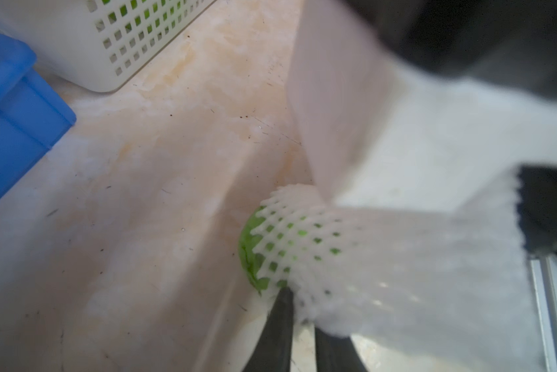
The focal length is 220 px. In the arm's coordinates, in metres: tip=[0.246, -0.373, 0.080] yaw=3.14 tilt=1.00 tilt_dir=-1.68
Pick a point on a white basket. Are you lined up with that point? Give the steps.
White basket: pixel (95, 24)
Going straight down, the gripper lands at: (302, 297)
Error right in the image ≈ -0.141 m
Error up in the image ≈ 0.152 m
Image right, in the arm's axes = (cos(yaw), sin(yaw)) = (cos(3.14), sin(3.14)) = (-1.000, 0.002)
Image up, in the arm's axes = (-sin(yaw), cos(yaw)) = (-0.002, -1.000)
Move = error right × image right + error up × image up = -0.141 × (-1.000, 0.002) + 0.152 × (-0.002, -1.000) = (0.141, -0.152) m
New position = tip + move = (0.246, -0.373) + (0.141, -0.152) = (0.387, -0.525) m
Distance to move = √(0.141² + (-0.152)²) = 0.207 m
Lined up (within 0.02 m)? 0.207 ≥ 0.02, so no
